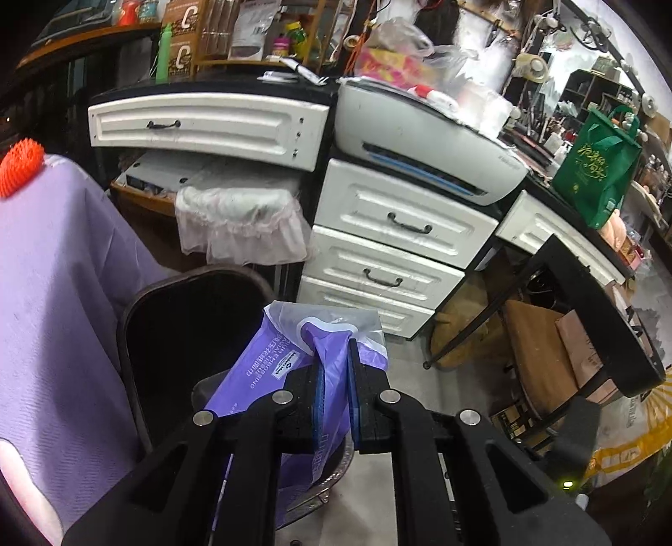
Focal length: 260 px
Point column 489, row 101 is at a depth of 12.7 in.
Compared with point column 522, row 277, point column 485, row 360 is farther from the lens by 17.8 in.
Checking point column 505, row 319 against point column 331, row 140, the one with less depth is point column 331, row 140.
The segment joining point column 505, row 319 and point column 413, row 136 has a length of 19.8 in.
